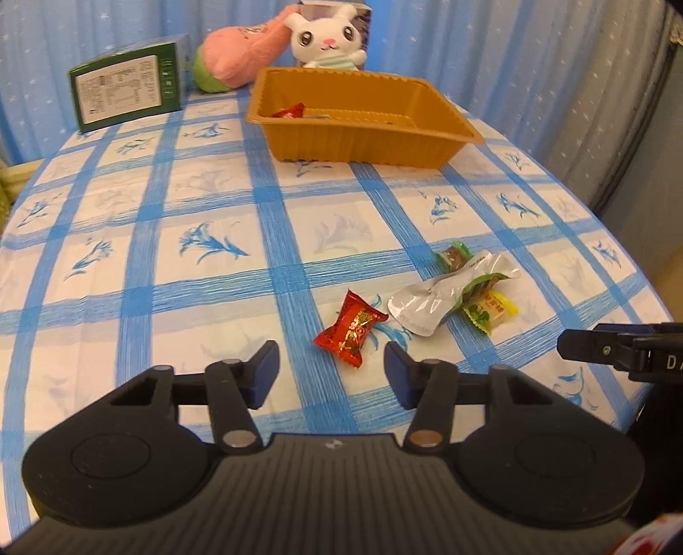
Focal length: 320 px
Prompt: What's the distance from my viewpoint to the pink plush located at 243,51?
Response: Depth: 0.453 m.

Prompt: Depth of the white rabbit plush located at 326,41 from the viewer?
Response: Somewhere near 0.432 m.

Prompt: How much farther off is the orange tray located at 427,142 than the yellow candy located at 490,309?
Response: by 0.110 m

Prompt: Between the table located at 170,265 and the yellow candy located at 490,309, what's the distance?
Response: The distance is about 0.253 m.

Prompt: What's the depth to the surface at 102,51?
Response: Estimated at 0.554 m.

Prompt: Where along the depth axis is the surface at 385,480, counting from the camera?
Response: I'd say 0.048 m.

